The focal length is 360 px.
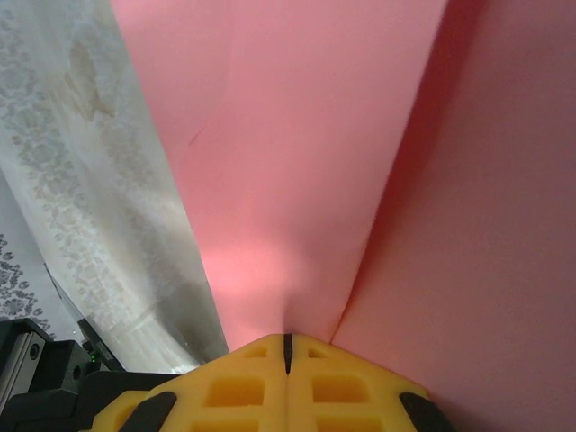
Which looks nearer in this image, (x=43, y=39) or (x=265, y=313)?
(x=265, y=313)

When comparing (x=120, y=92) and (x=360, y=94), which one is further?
(x=120, y=92)

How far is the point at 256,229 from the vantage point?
0.086 metres

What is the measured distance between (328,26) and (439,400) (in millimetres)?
68

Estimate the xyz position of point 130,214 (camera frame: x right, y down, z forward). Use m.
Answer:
(-0.070, -0.002, 0.156)

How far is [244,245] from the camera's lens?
0.092m

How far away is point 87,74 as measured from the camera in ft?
0.419

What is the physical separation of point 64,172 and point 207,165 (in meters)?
0.177

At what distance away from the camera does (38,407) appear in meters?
0.111

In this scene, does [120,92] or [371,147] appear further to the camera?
[120,92]

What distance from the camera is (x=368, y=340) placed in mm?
73

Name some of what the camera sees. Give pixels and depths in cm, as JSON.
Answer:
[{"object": "sheet", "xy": [297, 162], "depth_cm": 7.0}]

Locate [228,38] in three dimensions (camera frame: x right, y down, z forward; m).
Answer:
(-0.012, -0.036, 0.069)

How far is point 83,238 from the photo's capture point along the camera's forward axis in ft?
0.849

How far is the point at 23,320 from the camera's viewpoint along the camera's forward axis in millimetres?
134

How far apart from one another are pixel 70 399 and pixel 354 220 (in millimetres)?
112

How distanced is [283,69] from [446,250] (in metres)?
0.041

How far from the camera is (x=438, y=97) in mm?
47
